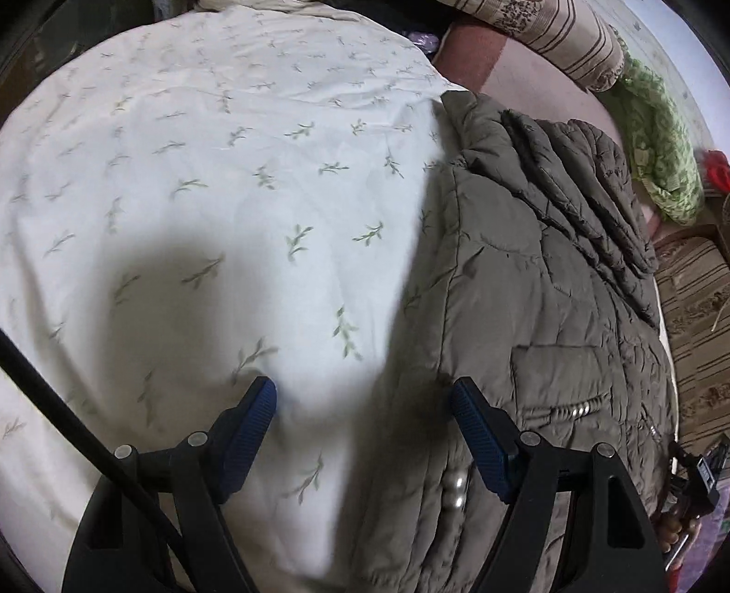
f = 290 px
closer to camera (the spot at (457, 273) vs the spot at (232, 124)) = the spot at (457, 273)
closer to camera (the spot at (558, 119) vs the spot at (547, 354)) = the spot at (547, 354)
closer to camera (the spot at (205, 119) vs the spot at (541, 411)) = the spot at (541, 411)
the spot at (385, 117) depth value = 0.24 m
estimated 3D distance, the spot at (385, 117) to the spot at (541, 411) = 0.28 m
d(the spot at (205, 119), the spot at (457, 273)) = 0.22 m
